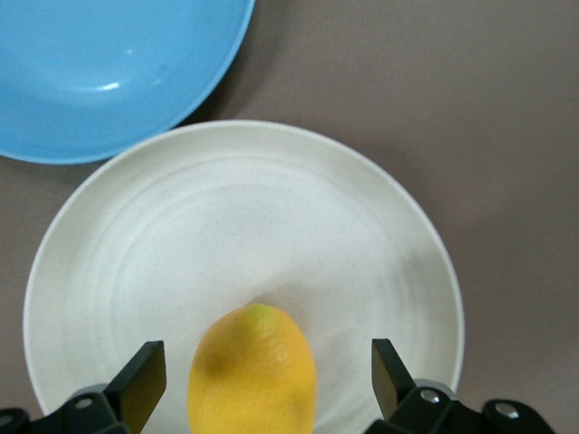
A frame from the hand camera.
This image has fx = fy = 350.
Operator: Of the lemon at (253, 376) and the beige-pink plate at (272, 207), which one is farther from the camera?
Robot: beige-pink plate
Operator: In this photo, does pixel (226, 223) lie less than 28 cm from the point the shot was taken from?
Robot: Yes
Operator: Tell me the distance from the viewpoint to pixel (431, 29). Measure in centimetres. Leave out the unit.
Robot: 19
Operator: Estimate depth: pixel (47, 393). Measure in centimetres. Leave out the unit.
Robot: 18
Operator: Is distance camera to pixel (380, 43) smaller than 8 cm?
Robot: No
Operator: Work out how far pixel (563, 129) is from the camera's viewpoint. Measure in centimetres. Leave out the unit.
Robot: 20
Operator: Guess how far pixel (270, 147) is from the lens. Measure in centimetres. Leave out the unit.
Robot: 17
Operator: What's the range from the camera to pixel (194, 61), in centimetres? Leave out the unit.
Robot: 18
